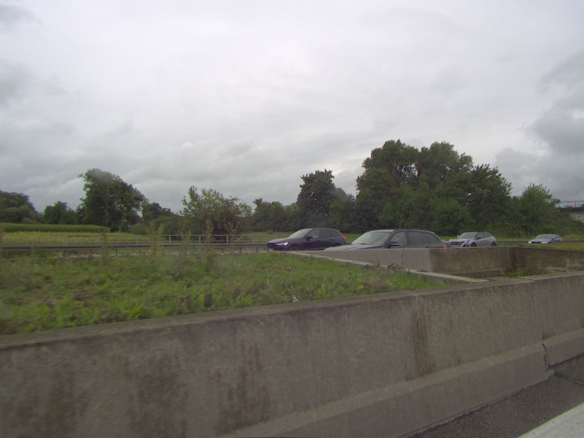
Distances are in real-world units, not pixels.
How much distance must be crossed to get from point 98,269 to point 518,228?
76.4m

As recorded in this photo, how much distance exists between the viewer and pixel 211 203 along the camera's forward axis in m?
46.0

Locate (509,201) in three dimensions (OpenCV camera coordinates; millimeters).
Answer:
(42531, -3217, 72304)

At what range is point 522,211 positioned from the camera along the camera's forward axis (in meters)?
69.7

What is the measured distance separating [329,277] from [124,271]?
2222 mm

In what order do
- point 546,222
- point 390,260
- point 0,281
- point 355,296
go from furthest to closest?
point 546,222
point 390,260
point 0,281
point 355,296

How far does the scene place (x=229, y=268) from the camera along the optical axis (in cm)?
432

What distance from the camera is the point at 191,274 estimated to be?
12.2ft

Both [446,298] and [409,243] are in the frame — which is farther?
[409,243]

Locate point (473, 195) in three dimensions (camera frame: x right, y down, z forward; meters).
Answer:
(37.16, -4.67, 75.28)

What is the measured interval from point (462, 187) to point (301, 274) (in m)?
83.8

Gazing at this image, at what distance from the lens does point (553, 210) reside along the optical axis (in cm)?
7084

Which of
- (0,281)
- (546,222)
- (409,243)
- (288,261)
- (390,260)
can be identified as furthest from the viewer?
(546,222)

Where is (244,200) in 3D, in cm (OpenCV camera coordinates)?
(-686, -253, 5128)

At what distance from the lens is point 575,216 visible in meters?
71.0

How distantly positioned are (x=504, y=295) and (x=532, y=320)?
0.55m

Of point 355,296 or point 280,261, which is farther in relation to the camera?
point 280,261

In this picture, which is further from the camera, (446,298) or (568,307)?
(568,307)

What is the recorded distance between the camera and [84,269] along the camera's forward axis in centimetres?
407

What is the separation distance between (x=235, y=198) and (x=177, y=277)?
49.9 m

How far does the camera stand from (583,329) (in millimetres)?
4401

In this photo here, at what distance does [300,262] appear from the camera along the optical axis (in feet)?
18.3

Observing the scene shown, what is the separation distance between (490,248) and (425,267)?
119 inches
